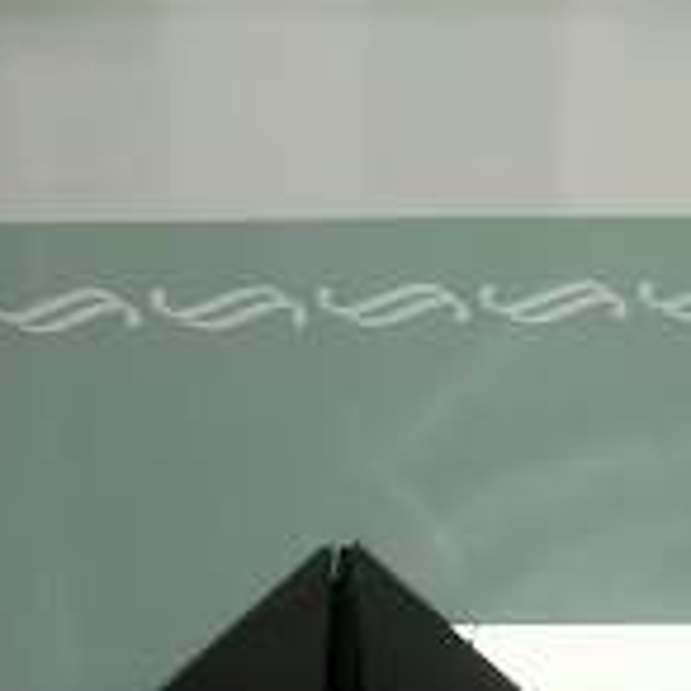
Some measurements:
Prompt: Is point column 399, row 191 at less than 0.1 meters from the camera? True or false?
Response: False.

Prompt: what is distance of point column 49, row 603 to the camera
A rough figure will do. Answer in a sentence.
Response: I'd say 0.27 meters.

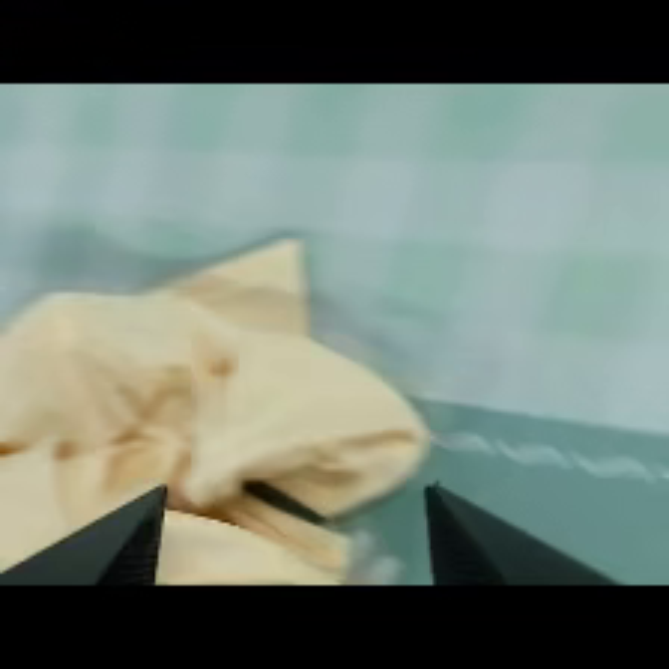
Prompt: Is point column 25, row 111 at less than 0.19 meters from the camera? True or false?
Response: False.

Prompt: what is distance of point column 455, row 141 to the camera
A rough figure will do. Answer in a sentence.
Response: I'd say 0.32 meters.

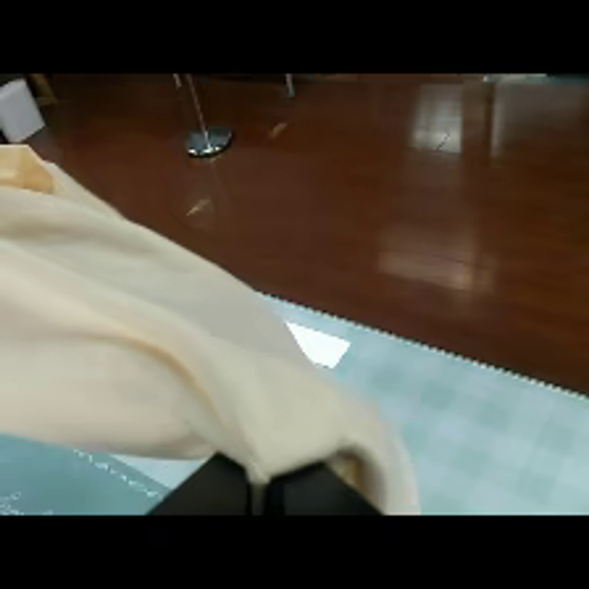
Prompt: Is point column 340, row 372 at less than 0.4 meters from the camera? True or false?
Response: False.

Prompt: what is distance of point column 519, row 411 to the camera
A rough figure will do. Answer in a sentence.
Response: I'd say 0.76 meters.

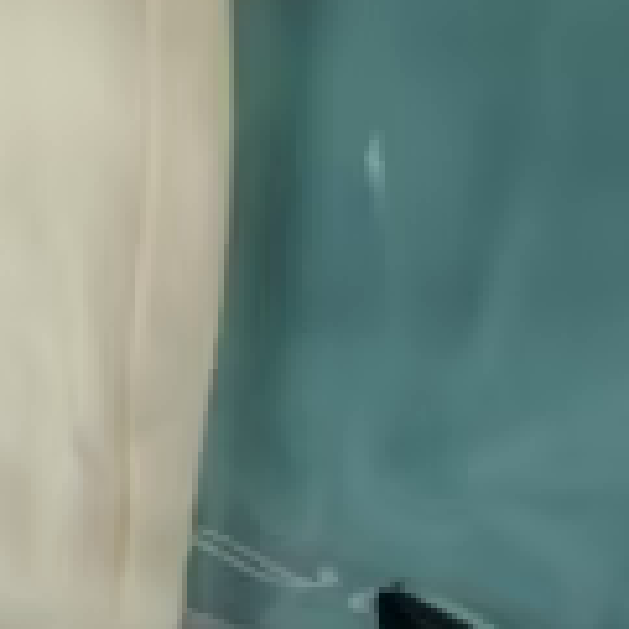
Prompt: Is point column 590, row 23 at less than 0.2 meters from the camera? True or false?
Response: True.

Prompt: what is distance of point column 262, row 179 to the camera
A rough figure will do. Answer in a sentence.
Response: I'd say 0.15 meters.

